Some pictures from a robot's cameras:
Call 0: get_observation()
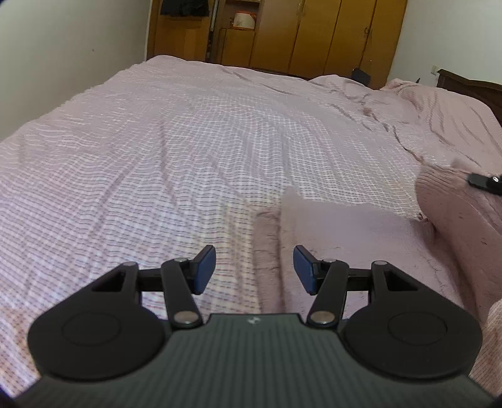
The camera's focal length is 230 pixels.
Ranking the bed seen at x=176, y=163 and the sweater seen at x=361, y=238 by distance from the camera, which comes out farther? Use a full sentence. Between the bed seen at x=176, y=163 and the sweater seen at x=361, y=238, the greater distance from the camera belongs to the bed.
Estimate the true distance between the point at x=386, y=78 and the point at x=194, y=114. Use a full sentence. The vector from the point at x=386, y=78 to the point at x=194, y=114 has a length of 3017 millimeters.
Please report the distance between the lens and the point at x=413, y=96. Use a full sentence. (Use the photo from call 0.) Seen from the camera, the point at x=413, y=96 lies at a depth of 1146 millimeters.
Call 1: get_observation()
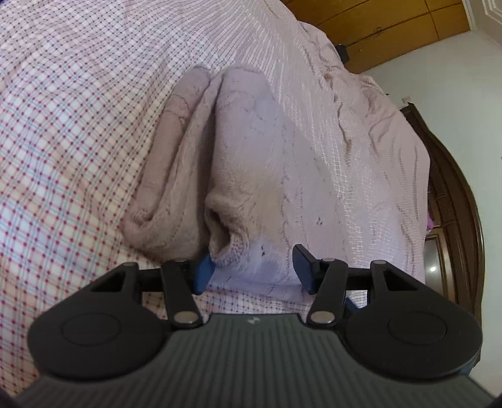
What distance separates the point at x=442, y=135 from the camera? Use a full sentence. The point at x=442, y=135 appears at a camera distance of 1582 millimeters.
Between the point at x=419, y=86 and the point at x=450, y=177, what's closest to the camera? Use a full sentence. In the comparison between the point at x=419, y=86 and the point at x=450, y=177, the closer to the camera is the point at x=450, y=177.
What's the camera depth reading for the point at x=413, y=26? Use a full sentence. The point at x=413, y=26 is at a depth of 1811 millimeters.
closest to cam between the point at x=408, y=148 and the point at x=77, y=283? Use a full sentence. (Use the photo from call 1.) The nearer to the camera, of the point at x=408, y=148 and the point at x=77, y=283, is the point at x=77, y=283.
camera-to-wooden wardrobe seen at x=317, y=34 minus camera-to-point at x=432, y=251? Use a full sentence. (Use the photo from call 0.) The distance from the camera to the wooden wardrobe seen at x=317, y=34 exceeds that to the point at x=432, y=251 by 1864 millimeters.
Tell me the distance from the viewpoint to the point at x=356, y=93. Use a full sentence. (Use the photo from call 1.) Looking through the camera, the point at x=356, y=93 is about 1164 millimeters away.
